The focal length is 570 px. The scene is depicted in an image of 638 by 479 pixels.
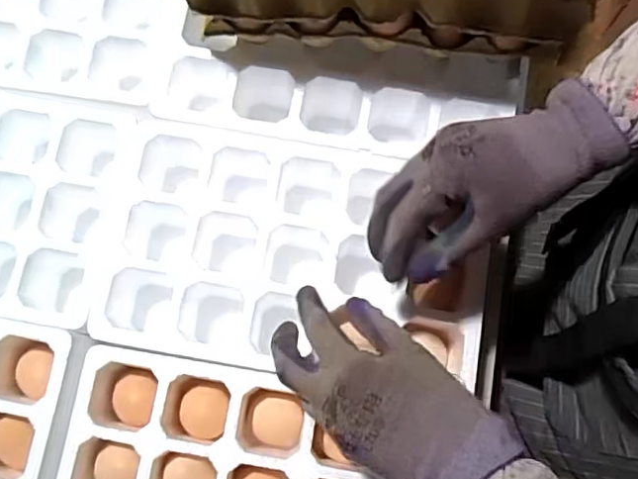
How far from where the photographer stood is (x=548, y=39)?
43.3 centimetres

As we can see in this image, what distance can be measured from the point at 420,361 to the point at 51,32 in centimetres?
41.1

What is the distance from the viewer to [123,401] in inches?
17.33

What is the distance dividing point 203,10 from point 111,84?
4.19 inches

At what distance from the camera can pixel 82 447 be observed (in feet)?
1.302

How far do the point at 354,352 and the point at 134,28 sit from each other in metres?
0.346

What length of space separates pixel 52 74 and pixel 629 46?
16.67 inches

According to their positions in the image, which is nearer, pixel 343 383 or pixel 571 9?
pixel 343 383

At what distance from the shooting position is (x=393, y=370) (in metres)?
0.318

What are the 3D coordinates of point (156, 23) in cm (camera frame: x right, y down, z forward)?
(-14.0, -18.4, 49.0)

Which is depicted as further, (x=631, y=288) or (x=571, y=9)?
(x=571, y=9)

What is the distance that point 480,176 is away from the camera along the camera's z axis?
0.334 metres

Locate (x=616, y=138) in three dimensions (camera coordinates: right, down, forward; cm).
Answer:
(16.4, -5.5, 32.7)

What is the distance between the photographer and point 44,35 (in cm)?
48.3

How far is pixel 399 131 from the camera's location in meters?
0.542

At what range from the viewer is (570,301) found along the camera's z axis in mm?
434

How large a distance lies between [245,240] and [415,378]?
0.234 meters

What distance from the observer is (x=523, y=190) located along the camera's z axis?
337 mm

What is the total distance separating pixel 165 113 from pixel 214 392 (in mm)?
228

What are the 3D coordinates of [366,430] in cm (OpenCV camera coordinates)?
(2.6, 10.6, 30.9)

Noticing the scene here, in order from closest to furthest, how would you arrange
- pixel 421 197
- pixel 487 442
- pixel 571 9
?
pixel 487 442 < pixel 421 197 < pixel 571 9

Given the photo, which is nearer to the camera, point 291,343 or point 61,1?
point 291,343

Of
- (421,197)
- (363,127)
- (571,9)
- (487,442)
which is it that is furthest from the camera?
(363,127)
